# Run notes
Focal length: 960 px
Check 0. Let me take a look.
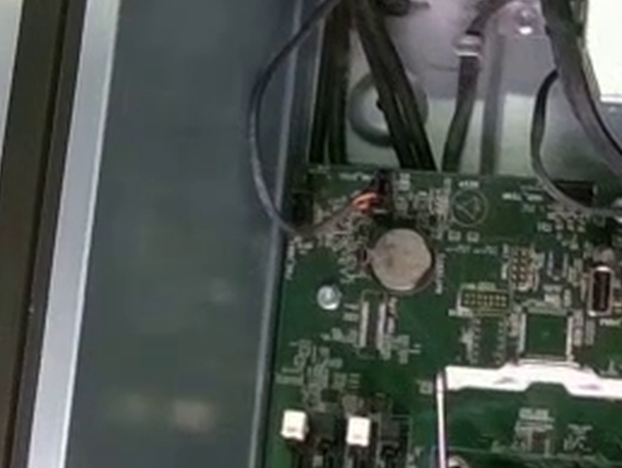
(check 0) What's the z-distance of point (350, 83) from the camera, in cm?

Approximately 32.1 cm

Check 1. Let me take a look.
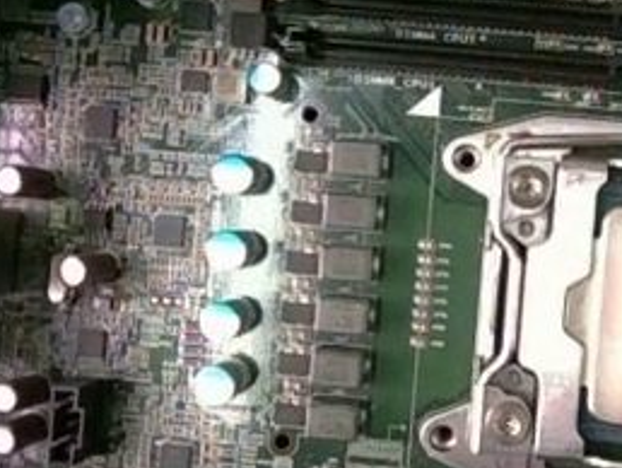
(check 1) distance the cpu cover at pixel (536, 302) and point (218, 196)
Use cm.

Approximately 6.7 cm

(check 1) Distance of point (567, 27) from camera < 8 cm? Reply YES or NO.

NO

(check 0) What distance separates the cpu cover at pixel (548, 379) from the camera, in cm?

Approximately 29.7 cm

